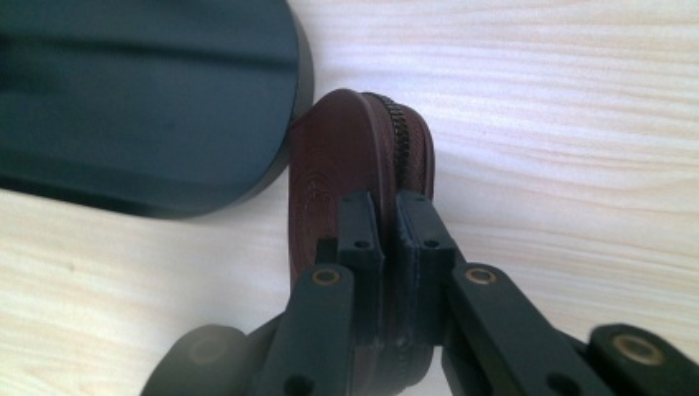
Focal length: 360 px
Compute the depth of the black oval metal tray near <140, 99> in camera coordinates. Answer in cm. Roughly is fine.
It's 22 centimetres away.
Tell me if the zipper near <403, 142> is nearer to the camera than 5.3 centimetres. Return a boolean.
false
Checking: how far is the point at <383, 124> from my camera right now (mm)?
It's about 125 millimetres away.
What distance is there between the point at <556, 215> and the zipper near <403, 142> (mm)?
Roughly 114 millimetres.
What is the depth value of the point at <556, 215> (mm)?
It's roughly 189 millimetres from the lens.
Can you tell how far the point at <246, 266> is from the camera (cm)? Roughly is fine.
It's about 22 centimetres away.
